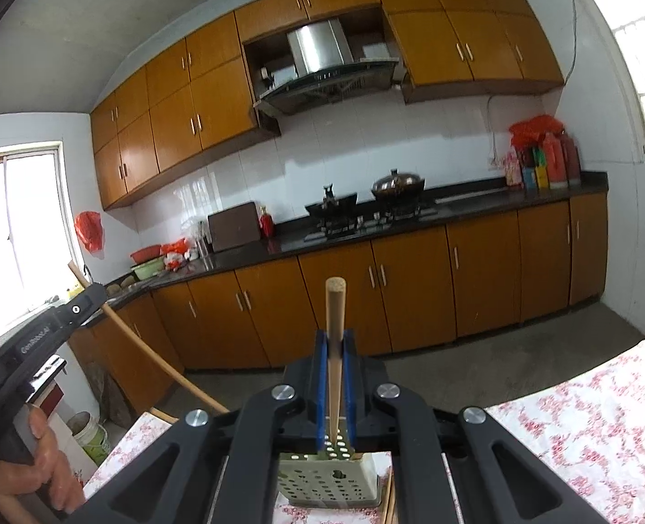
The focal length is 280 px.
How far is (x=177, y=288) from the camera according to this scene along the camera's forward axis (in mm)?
1626

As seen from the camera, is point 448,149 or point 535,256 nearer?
point 535,256

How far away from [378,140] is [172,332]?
1.95 m

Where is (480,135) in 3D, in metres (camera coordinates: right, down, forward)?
(1.076, -0.884, 1.561)

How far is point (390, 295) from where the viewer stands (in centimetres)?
140.0

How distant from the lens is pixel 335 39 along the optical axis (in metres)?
1.28

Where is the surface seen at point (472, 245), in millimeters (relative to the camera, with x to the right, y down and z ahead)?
(747, -88, 1251)

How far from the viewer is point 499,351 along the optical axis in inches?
49.26

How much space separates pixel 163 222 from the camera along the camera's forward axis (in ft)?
7.19

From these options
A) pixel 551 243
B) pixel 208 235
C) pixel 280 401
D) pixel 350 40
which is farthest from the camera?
pixel 208 235

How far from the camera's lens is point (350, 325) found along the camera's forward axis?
1490 millimetres

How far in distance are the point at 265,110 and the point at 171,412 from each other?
79.14 inches

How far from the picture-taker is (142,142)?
1.61 meters

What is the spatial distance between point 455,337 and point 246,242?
5.045 feet

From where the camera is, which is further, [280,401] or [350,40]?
[350,40]

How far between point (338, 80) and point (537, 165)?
1399 millimetres

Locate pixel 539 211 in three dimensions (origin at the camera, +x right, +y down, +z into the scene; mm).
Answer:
(1137, -279, 1120)

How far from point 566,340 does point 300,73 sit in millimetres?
2195

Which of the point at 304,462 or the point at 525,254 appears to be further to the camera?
the point at 525,254

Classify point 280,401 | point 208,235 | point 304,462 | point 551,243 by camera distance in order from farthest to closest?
point 208,235, point 551,243, point 304,462, point 280,401

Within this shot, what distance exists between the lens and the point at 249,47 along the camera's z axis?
137.2 centimetres

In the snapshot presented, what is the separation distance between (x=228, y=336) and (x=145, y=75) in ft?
6.81

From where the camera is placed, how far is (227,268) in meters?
1.52
